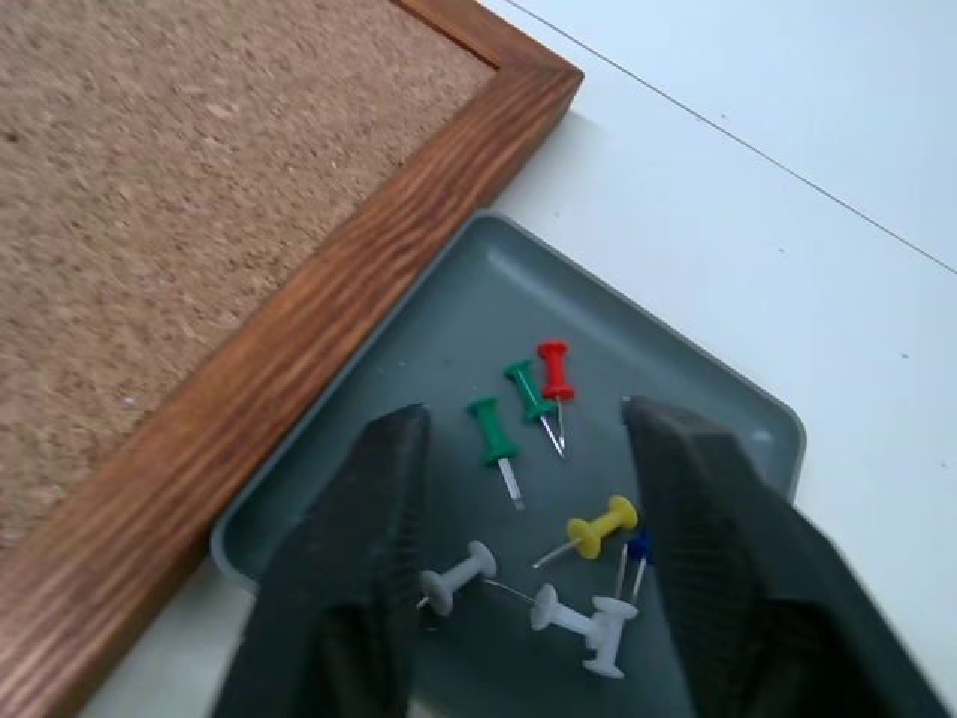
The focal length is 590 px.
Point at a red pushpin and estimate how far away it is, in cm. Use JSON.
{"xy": [557, 389], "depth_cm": 12.8}
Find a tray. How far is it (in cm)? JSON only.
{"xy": [497, 295], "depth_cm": 13.4}
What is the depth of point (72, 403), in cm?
9.1
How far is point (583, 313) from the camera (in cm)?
14.1
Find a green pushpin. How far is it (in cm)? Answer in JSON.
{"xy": [503, 448], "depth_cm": 11.8}
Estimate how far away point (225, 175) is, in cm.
11.8
